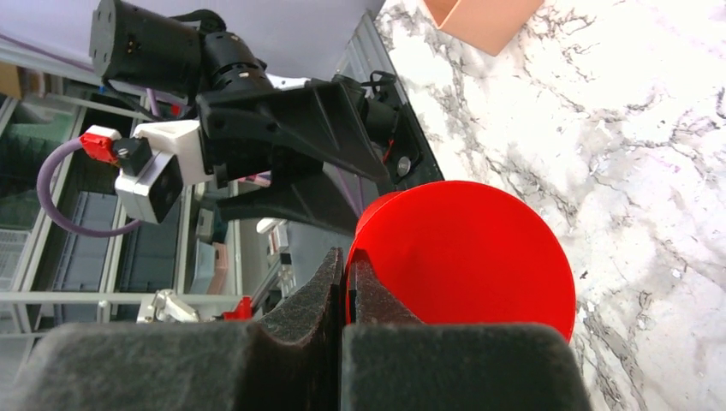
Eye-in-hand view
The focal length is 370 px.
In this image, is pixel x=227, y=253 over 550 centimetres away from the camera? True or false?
false
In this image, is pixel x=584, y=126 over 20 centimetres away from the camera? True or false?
true
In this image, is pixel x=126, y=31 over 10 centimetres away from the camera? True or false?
true
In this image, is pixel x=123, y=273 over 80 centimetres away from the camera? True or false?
true
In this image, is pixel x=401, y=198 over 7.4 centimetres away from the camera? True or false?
true
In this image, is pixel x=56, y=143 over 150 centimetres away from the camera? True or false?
true
